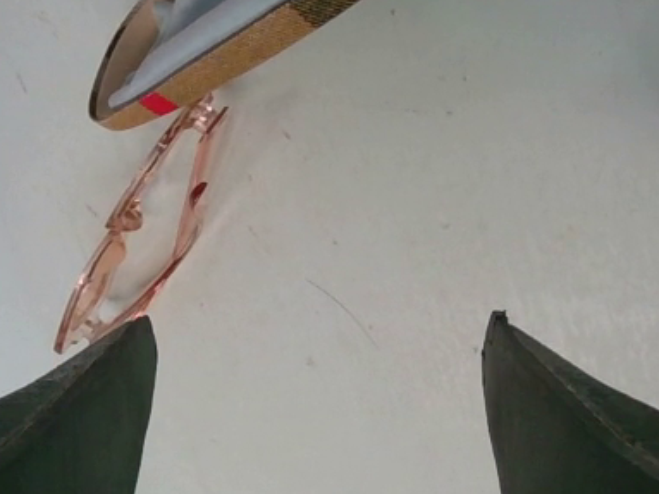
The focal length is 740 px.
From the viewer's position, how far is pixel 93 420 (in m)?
0.108

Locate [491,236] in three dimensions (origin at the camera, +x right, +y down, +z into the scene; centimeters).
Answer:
(5.0, -0.3, 23.1)

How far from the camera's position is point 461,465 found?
26.6cm

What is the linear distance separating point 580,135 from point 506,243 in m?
0.041

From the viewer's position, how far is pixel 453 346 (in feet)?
0.827

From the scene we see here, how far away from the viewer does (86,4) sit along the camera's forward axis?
30.9 cm

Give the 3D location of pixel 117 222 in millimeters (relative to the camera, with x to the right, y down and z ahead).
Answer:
(-97, -11, 338)

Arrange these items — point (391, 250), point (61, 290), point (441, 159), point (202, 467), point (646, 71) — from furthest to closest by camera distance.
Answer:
point (61, 290) → point (202, 467) → point (391, 250) → point (441, 159) → point (646, 71)

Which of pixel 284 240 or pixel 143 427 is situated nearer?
pixel 143 427

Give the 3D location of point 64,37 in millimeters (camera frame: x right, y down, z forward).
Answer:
(-116, -92, 324)

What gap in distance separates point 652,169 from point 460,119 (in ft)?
0.187

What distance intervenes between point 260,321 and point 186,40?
12.6 cm

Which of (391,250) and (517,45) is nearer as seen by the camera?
(517,45)

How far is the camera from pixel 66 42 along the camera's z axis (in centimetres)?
32.4

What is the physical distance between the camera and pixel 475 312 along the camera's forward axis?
24.3 cm

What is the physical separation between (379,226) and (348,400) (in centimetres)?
7.6

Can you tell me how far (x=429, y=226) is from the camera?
243 mm

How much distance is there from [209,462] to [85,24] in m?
0.208

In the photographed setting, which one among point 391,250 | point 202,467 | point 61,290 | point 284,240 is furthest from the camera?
point 61,290

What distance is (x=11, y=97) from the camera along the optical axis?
14.23 inches

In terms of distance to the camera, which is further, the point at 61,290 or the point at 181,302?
the point at 61,290

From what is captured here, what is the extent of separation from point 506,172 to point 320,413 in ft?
0.435

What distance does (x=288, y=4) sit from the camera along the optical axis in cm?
19.0
